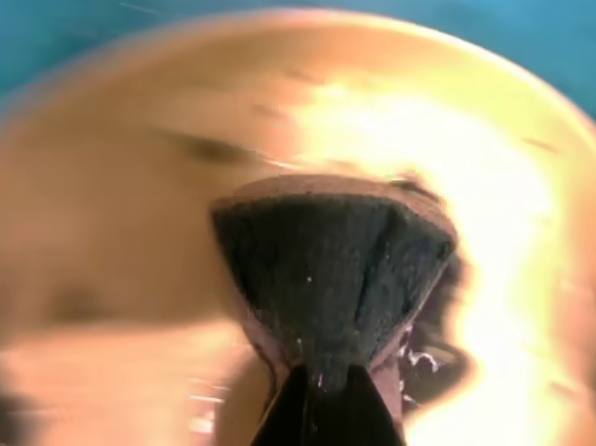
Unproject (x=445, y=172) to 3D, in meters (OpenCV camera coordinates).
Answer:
(0.035, -0.012, 0.107)

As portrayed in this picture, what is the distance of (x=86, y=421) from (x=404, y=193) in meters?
0.091

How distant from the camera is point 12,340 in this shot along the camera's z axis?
0.104 meters

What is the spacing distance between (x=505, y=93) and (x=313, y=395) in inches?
3.13

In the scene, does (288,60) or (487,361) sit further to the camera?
(487,361)

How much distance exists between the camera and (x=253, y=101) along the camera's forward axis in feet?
0.321

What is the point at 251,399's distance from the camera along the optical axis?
4.46 inches

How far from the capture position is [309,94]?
0.323 ft

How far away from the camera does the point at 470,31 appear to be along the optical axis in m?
0.108

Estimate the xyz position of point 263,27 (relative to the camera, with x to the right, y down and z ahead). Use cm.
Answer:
(-0.7, -4.0, 9.4)

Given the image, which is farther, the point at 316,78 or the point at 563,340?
the point at 563,340

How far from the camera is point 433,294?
0.116 m

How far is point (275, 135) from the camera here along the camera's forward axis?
0.102 metres

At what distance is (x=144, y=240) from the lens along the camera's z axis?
4.08 inches

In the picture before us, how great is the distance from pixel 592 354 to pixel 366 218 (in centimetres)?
8.0

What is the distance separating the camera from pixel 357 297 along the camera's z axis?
0.098m

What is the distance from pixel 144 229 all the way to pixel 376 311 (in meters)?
0.054

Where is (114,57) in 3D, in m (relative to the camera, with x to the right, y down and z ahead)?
(-0.037, -0.034, 0.096)

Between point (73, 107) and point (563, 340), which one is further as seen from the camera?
point (563, 340)

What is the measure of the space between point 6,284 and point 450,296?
10.2 cm

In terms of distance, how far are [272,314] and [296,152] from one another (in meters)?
0.036
